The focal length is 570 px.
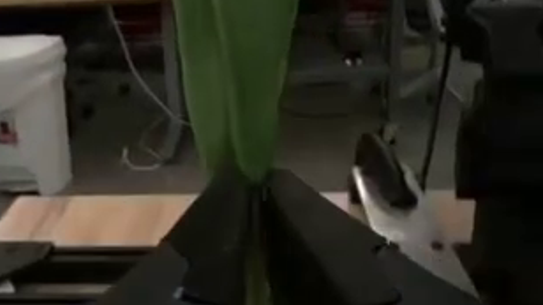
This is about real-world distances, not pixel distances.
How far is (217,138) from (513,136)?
0.24 metres

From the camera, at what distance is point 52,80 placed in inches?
82.29

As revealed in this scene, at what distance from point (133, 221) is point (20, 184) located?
75.63 inches

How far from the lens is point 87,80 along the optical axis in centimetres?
315.0

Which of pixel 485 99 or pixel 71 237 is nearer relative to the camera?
pixel 485 99

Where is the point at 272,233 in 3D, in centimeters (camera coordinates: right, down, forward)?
(0.0, 1.4, 9.9)

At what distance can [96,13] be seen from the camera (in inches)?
101.99

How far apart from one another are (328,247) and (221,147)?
0.04 m

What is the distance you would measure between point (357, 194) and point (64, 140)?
1.97 metres

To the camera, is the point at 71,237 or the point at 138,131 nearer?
the point at 71,237

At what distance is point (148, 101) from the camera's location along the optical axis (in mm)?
2948

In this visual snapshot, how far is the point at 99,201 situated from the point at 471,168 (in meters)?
0.32

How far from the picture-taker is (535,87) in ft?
1.05

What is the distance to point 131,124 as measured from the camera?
2.69 meters

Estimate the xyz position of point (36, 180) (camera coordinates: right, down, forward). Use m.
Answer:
(-0.922, 0.113, 2.165)

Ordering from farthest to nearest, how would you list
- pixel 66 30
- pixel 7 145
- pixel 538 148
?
1. pixel 66 30
2. pixel 7 145
3. pixel 538 148

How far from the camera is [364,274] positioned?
6.9 centimetres

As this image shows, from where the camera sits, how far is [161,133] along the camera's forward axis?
2.59 metres

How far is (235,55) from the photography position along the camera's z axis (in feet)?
0.33

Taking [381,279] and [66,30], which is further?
[66,30]

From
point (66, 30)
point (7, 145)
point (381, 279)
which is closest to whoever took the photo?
point (381, 279)

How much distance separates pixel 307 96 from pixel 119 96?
3.353 ft

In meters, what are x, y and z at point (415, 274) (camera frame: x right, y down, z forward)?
(0.016, 0.014, 0.070)
